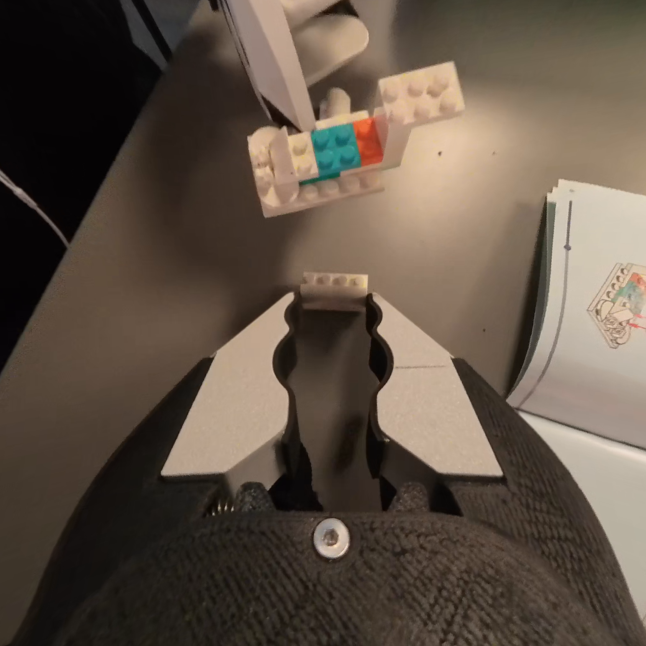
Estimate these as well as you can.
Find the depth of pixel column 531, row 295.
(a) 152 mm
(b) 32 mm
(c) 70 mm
a

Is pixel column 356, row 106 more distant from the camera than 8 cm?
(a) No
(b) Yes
b

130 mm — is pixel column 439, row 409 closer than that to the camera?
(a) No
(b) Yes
b

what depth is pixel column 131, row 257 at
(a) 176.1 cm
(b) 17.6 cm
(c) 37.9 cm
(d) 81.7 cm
b

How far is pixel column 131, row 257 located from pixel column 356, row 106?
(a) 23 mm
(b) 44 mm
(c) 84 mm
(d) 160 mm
d

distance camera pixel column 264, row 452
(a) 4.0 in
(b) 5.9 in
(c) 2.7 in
c

